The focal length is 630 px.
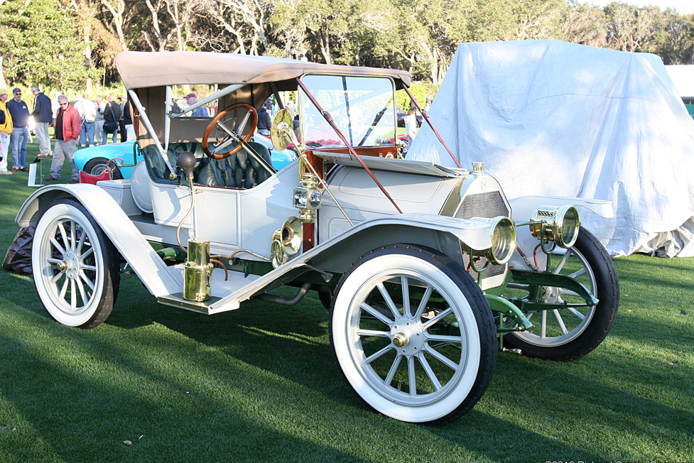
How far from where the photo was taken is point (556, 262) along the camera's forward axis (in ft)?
24.3

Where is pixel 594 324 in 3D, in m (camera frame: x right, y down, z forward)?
(1.69, 0.63, 4.30)

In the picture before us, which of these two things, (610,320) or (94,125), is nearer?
(610,320)

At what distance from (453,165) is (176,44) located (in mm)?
39307

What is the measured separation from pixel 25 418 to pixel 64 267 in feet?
5.68

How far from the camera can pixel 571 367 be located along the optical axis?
4.44 meters

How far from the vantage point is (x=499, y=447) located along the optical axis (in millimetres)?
3281

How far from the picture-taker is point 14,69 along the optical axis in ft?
116

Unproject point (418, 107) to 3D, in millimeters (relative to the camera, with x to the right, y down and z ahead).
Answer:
(569, -983, 5007)

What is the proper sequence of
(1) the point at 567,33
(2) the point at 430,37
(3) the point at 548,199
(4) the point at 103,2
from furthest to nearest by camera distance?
(1) the point at 567,33 → (2) the point at 430,37 → (4) the point at 103,2 → (3) the point at 548,199

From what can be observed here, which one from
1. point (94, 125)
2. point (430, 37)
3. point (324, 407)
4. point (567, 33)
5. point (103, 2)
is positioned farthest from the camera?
point (567, 33)

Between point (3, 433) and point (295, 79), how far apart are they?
8.81 ft

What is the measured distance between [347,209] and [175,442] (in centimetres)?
176

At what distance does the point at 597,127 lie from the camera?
8445 mm

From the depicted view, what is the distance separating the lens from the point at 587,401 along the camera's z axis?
12.7 feet

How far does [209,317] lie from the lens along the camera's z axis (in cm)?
546

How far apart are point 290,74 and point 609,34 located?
85.5 metres

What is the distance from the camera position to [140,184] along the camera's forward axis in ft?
17.6

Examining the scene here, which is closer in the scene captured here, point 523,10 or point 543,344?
point 543,344

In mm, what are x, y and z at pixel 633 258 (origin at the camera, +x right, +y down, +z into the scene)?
(3636, 346, 7991)

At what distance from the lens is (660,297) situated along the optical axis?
247 inches

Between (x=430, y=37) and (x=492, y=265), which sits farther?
(x=430, y=37)

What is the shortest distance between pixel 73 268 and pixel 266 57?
224cm
